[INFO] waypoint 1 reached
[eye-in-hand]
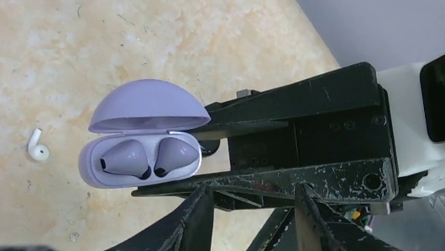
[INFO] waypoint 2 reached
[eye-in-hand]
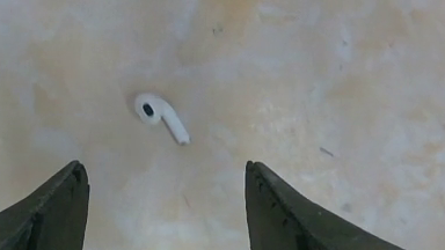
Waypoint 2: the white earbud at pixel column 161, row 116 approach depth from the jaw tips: 6.0cm.
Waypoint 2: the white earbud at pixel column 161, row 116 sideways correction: Left 0.3cm.
